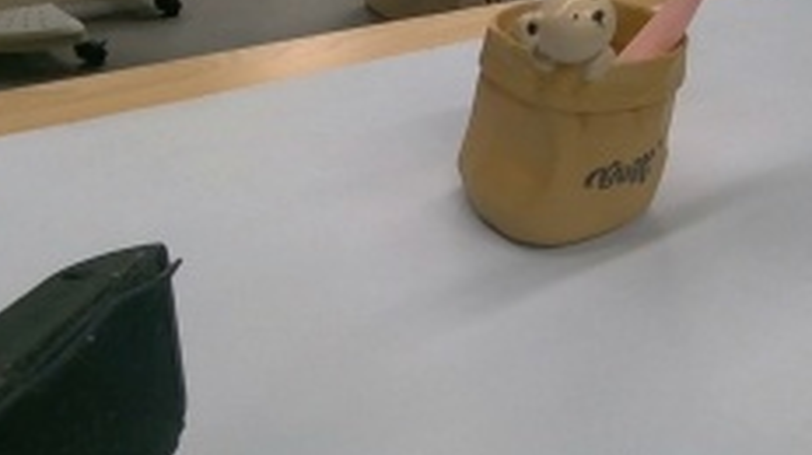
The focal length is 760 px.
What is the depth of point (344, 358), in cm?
24.8
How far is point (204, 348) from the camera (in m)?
0.248
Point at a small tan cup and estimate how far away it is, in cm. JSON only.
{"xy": [565, 148], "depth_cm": 27.6}
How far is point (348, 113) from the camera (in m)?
0.387
